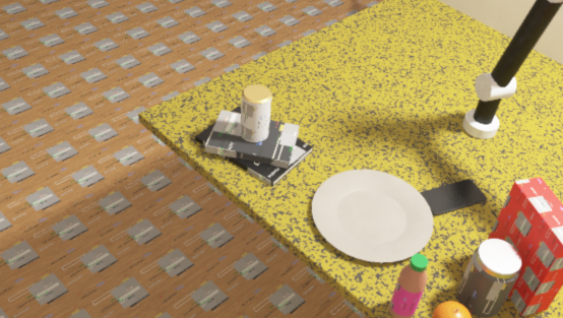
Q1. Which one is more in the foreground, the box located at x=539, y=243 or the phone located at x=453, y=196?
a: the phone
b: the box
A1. b: the box

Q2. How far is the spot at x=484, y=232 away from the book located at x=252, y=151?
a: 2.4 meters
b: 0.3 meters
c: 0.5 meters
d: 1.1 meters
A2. c: 0.5 meters

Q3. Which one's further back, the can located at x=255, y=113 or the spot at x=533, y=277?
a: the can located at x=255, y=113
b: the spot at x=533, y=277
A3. a: the can located at x=255, y=113

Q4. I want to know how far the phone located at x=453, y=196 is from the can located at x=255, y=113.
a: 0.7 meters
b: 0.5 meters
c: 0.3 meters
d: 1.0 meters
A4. b: 0.5 meters

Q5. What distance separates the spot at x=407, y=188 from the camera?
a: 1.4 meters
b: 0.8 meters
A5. a: 1.4 meters

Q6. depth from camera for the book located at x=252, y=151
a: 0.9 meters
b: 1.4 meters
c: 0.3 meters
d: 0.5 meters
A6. b: 1.4 meters

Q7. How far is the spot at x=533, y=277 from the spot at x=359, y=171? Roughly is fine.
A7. 0.4 meters.

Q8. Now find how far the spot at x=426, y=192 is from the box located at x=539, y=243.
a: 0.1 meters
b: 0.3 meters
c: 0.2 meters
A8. b: 0.3 meters

